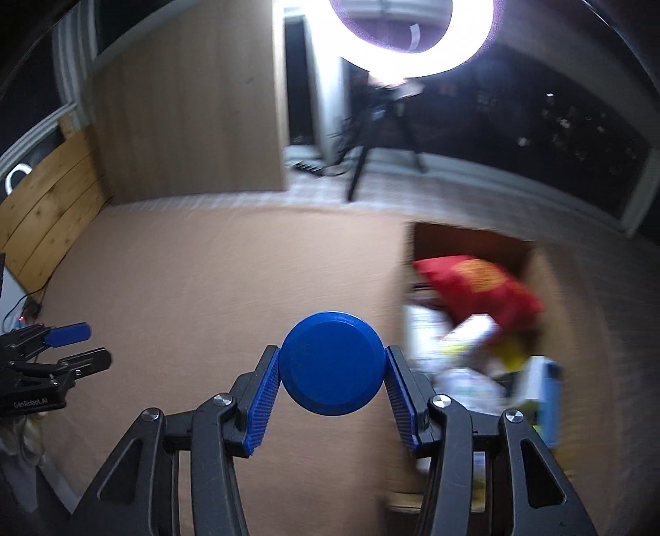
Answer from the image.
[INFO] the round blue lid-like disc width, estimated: 0.044 m
